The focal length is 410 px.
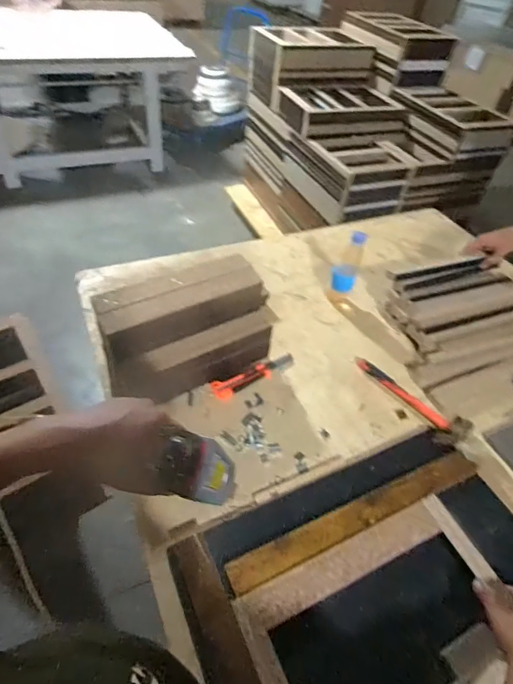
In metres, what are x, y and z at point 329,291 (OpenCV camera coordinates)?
(0.193, -0.134, 1.098)

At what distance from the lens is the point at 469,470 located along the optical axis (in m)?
0.770

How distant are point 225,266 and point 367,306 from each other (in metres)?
0.427

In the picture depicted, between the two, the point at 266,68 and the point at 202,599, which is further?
the point at 266,68

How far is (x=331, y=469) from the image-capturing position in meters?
0.761

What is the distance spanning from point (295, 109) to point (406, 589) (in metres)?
2.271

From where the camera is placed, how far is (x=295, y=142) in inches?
85.30

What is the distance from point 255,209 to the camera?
262.9 cm

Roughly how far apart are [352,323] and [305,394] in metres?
0.259

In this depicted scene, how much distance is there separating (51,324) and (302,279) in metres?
1.765

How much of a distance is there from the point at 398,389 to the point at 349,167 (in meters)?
1.383

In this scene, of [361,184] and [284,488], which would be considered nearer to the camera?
[284,488]

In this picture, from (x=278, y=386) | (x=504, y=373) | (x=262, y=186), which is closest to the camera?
(x=278, y=386)

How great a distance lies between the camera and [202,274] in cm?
81.2

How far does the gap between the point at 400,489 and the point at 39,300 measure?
2176 mm

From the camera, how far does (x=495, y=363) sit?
38.57 inches

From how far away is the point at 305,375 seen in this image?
90.3cm

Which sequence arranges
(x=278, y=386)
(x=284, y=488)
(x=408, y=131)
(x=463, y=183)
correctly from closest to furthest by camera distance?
(x=284, y=488), (x=278, y=386), (x=463, y=183), (x=408, y=131)

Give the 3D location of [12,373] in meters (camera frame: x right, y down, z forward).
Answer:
(-0.671, 0.087, 1.137)

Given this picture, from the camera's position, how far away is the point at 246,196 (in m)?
2.633

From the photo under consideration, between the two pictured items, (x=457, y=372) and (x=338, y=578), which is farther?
(x=457, y=372)

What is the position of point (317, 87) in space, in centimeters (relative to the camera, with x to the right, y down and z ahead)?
(31.7, -133.2, 216.4)

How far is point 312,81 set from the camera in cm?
218.4
